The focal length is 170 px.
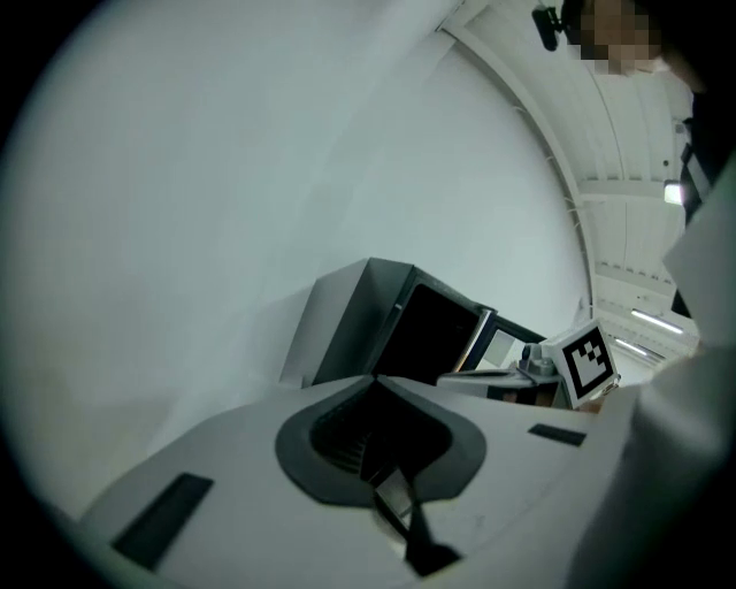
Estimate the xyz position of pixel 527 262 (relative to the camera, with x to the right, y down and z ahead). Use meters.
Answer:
(1.243, -0.236, 1.108)

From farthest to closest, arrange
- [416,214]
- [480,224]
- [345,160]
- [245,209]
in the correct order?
[480,224] > [416,214] > [345,160] > [245,209]

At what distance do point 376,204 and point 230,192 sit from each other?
542 millimetres

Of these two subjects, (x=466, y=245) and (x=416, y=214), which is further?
(x=466, y=245)

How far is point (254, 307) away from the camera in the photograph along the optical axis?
1.853 ft

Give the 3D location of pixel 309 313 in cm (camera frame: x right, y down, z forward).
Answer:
(-26.6, 9.1, 72.1)

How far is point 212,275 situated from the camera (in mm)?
474

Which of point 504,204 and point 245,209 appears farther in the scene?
point 504,204

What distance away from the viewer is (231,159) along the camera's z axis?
1.296 ft

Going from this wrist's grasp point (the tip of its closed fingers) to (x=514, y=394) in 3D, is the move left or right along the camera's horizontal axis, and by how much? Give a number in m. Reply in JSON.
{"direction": "right", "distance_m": 0.138}

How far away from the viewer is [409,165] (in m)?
0.665

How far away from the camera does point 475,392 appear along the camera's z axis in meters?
0.150

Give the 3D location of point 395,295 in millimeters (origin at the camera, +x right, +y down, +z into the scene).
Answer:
(60, 7, 445)

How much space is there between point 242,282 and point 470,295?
1160 millimetres

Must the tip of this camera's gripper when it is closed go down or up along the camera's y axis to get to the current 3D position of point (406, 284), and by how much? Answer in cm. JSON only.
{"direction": "up", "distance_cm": 7.2}

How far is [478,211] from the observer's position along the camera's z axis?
0.843m

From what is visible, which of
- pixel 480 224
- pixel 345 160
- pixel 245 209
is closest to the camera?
pixel 245 209

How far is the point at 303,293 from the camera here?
0.627 m

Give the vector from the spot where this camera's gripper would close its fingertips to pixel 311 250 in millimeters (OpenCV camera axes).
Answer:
(-227, -206, 489)

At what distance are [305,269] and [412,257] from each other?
0.479 metres

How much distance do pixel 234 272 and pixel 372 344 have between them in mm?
522

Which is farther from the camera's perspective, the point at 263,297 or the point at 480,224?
the point at 480,224

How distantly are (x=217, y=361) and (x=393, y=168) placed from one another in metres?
1.097

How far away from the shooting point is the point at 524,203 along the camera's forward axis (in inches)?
37.58

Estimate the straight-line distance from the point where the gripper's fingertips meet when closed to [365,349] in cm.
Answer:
38.9

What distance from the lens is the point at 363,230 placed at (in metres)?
0.693

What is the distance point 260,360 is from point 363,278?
1.812ft
